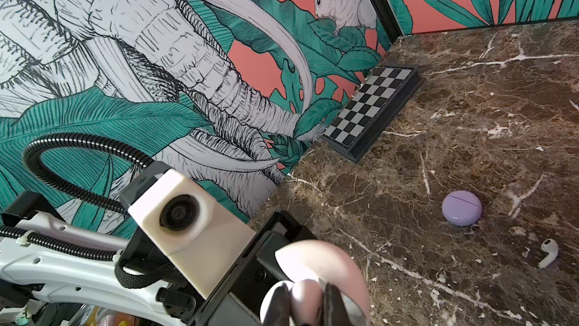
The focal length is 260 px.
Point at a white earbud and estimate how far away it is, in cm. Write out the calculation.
Position in the image: (549, 246)
Edges: (546, 266), (551, 239)
Span in pixels = sqrt((551 - 546)**2 + (266 - 239)**2) = 27 px
Actual span ~ 2.9 cm
Distance = focal length * actual span / span in pixels = 260 * 2.9 / 27 = 27.9 cm
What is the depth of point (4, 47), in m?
0.45
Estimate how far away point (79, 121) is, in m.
0.52
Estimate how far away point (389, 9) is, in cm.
77.1
